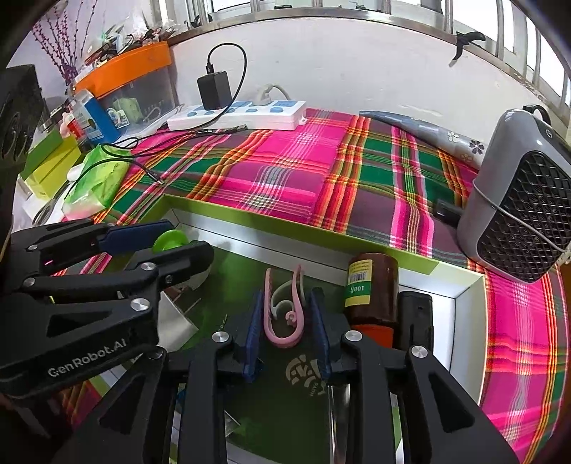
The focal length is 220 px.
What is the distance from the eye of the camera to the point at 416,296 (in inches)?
4.15

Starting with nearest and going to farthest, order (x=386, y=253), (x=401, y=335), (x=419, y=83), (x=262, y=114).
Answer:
(x=401, y=335) → (x=386, y=253) → (x=262, y=114) → (x=419, y=83)

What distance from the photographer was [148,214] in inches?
5.77

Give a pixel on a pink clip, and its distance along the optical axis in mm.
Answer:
(298,311), 110 mm

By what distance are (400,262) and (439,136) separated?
251mm

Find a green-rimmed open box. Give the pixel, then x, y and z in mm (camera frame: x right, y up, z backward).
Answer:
[357,242], at (41, -2, -118)

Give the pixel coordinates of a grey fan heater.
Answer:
(521,200)

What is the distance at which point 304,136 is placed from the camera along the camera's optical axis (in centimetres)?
26.9

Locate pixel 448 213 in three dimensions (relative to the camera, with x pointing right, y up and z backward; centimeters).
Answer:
(15.5, 2.5, -16.3)

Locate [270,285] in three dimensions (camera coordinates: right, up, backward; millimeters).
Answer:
(-8, -27, -127)

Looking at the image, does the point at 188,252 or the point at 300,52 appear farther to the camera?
the point at 300,52

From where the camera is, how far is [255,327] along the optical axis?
0.087m

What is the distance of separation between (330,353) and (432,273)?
0.282ft

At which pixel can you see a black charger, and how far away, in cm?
(215, 91), 28.4 cm

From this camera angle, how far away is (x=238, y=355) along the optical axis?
2.84 inches

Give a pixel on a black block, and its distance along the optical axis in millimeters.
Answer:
(415, 314), 98 millimeters

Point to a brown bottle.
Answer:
[371, 289]

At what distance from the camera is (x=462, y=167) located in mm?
222

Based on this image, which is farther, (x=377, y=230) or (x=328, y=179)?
(x=328, y=179)

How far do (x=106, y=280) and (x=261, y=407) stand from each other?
10.0 cm

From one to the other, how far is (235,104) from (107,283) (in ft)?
1.199

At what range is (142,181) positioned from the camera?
24.2 centimetres

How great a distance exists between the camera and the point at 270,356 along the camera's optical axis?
0.113 metres
